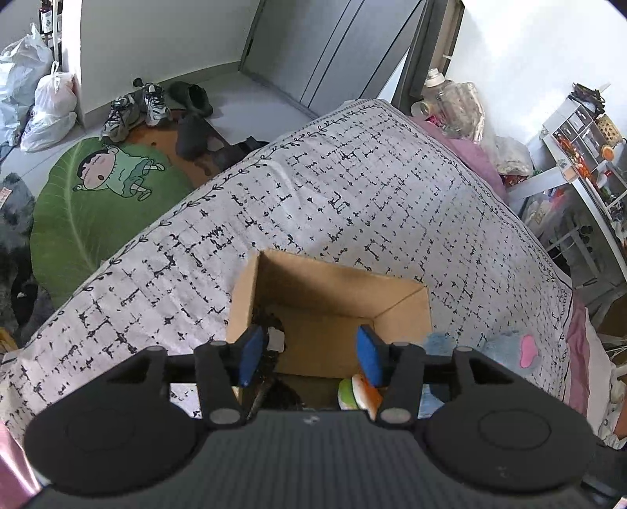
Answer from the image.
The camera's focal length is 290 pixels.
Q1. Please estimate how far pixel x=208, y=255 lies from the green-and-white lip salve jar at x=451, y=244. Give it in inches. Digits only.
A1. not visible

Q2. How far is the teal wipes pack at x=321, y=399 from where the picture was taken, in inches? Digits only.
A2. not in this picture

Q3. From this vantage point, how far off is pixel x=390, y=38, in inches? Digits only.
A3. 36.0

